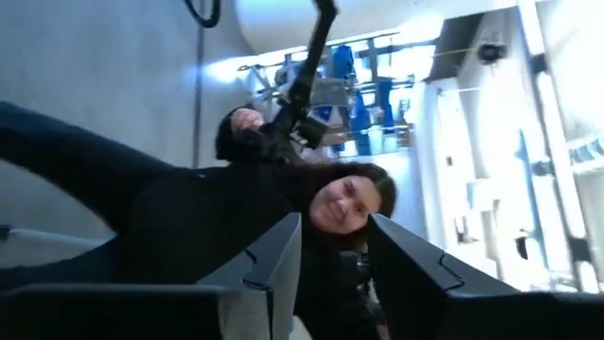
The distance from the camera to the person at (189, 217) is 0.63 meters.
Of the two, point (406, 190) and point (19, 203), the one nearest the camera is point (19, 203).
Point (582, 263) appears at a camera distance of 2.72 meters.
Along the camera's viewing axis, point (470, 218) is 4.36 meters out.
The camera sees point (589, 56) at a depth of 2.64 meters.
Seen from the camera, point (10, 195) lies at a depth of 1.06 meters.
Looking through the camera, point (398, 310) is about 0.08 meters away.
